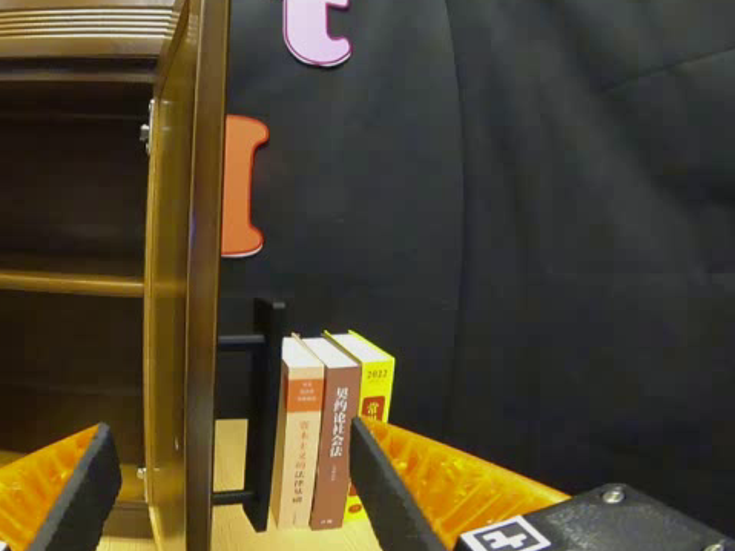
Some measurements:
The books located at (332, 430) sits 57 centimetres from the camera.
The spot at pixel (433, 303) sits 114 centimetres from the camera.
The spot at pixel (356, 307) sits 108 centimetres from the camera.
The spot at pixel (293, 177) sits 100 centimetres from the camera.
